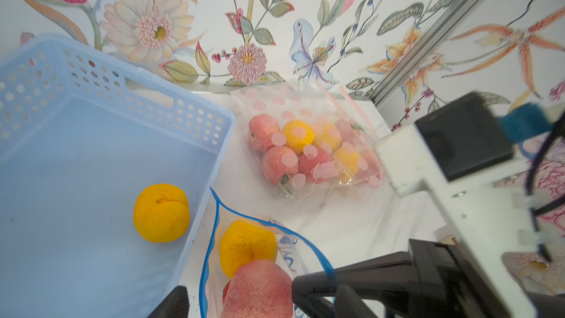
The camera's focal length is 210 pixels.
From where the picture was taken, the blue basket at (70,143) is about 28.4 cm away.
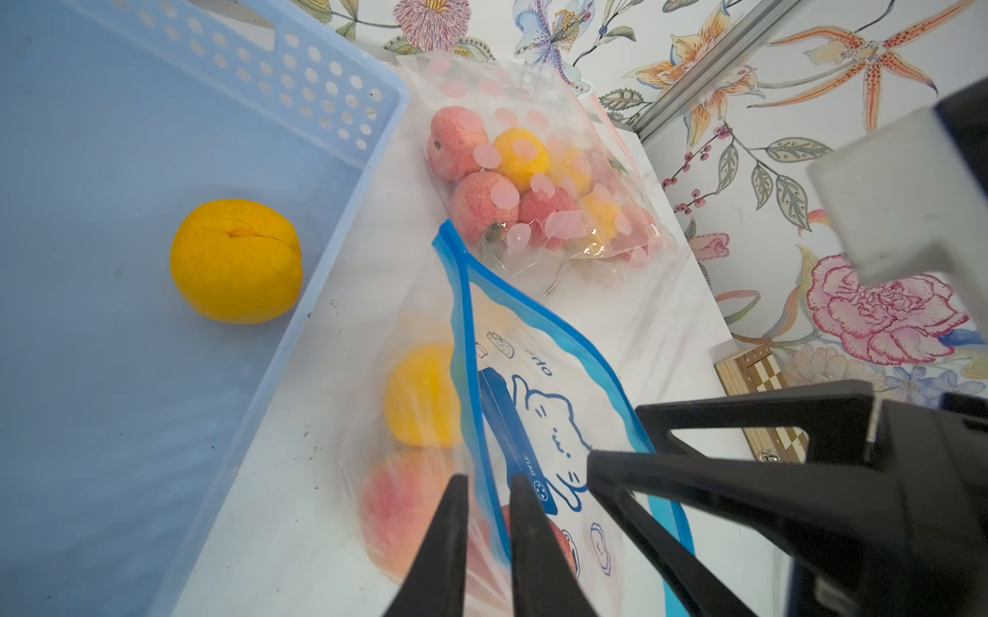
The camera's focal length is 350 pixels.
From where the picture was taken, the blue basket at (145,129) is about 22.7 cm away.
